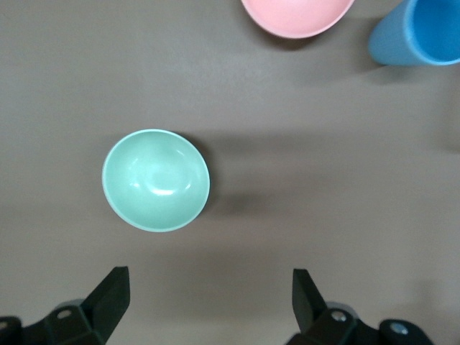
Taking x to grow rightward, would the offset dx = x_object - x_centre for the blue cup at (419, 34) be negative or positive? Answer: positive
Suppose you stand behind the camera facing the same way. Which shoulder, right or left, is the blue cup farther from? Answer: left
